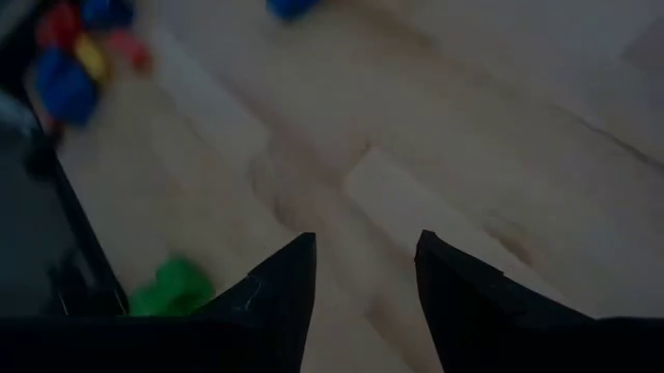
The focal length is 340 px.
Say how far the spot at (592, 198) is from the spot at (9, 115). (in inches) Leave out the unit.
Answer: 24.4
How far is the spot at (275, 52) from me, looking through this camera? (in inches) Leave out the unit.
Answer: 12.5
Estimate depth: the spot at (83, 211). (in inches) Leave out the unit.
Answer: 13.8
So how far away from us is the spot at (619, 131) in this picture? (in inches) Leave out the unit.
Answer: 7.8
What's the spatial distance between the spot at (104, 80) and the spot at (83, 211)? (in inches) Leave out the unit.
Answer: 6.4
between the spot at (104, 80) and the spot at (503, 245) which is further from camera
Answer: spot at (104, 80)
